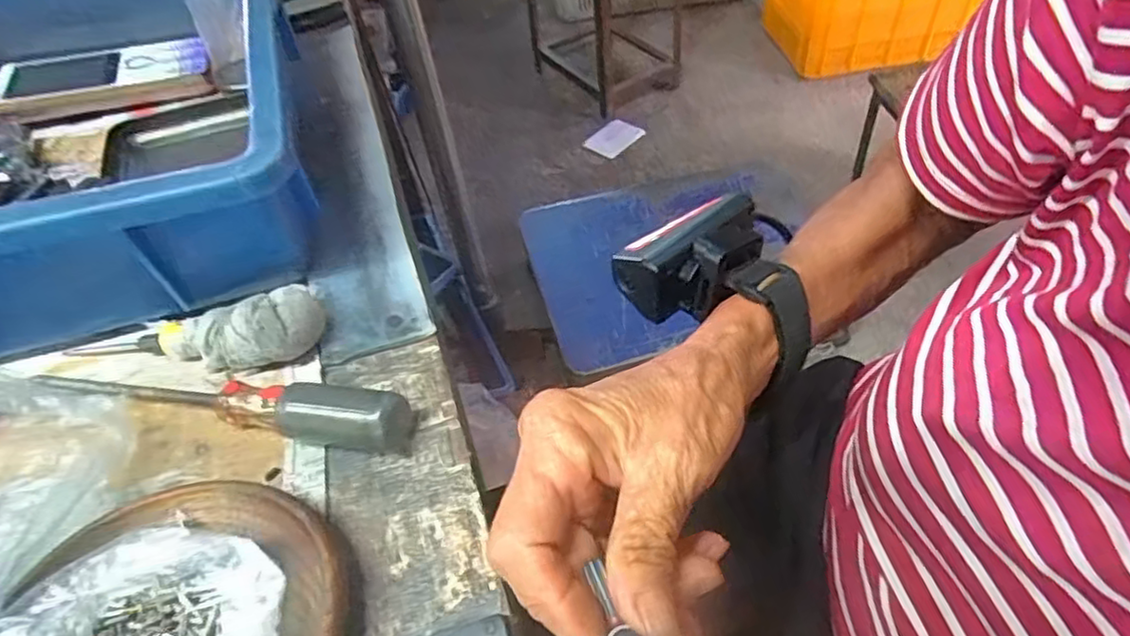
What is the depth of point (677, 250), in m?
0.278
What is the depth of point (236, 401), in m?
0.266
